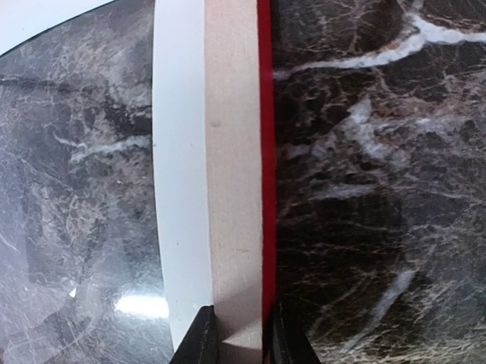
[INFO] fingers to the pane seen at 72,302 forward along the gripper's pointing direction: 1.0in
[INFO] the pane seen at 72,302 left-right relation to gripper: left
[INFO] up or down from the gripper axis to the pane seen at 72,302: down
